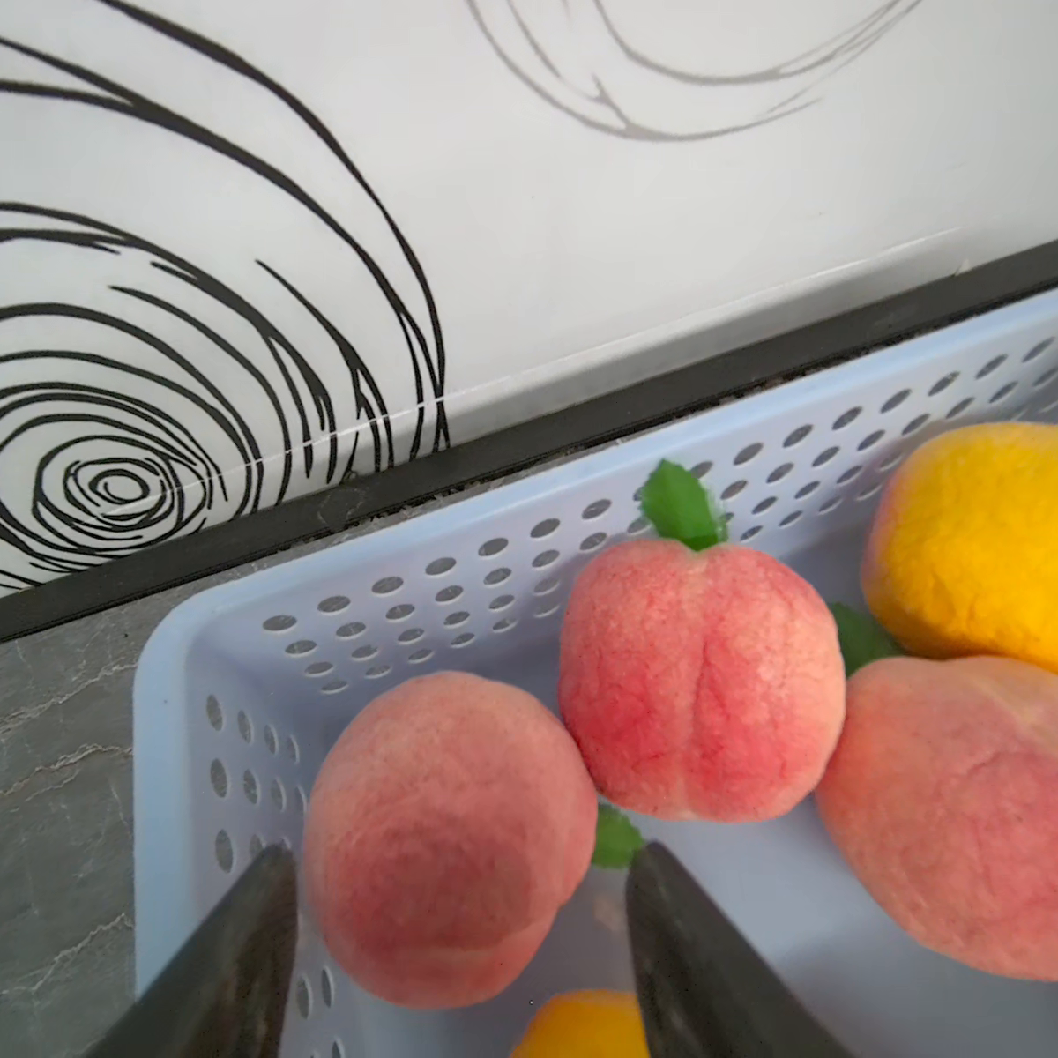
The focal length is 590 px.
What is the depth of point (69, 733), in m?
0.22
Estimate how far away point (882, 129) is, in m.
0.23
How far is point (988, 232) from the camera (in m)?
0.29
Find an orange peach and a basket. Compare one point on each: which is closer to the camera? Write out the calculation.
Orange peach: at (997, 791), depth ≈ 11.7 cm
Basket: at (268, 659), depth ≈ 16.4 cm
Compare the depths: 11.7 < 16.4
Closer: orange peach
